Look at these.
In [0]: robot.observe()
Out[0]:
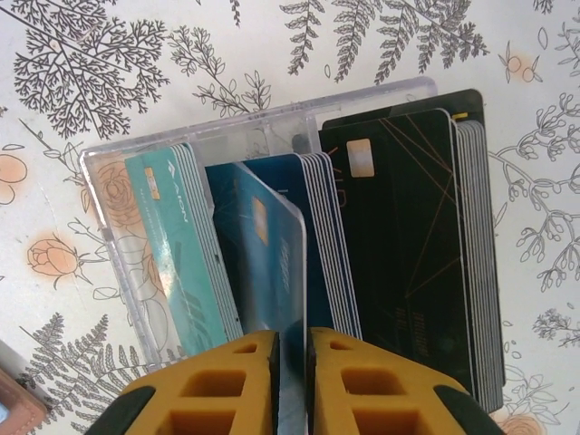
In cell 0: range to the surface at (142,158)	11.8 centimetres
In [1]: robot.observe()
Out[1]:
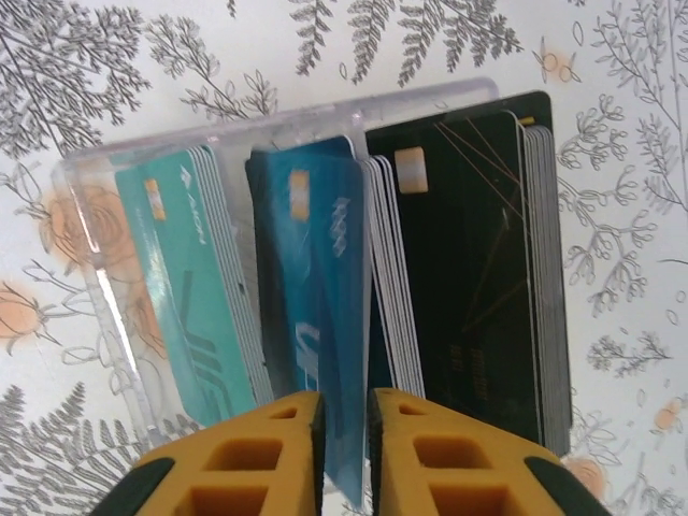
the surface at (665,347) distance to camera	22.0 centimetres
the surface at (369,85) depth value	15.5 centimetres
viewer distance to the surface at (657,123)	19.3 centimetres
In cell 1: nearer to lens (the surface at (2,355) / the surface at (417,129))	the surface at (417,129)
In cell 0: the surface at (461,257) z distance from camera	9.2 centimetres
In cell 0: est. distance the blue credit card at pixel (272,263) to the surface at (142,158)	6.0 centimetres
